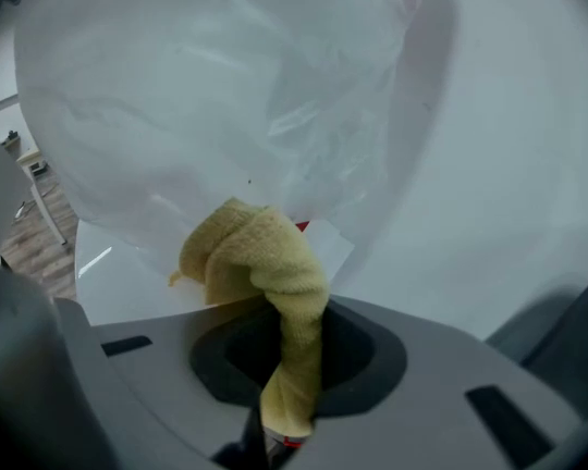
Query: Looking at this photo, what's the depth of the surface at (363,292), in centimeters? Round it. Just the number.
Result: 26
Query: Which is at less depth: the surface at (375,295) or the surface at (278,288)?
Result: surface at (278,288)
Query: How much distance separates the camera from the surface at (197,257), in centimeters? Round it. Just the number.
Result: 9
Query: Can you tell me which is farther away, the surface at (356,331) or the surface at (309,326)?
Result: surface at (309,326)
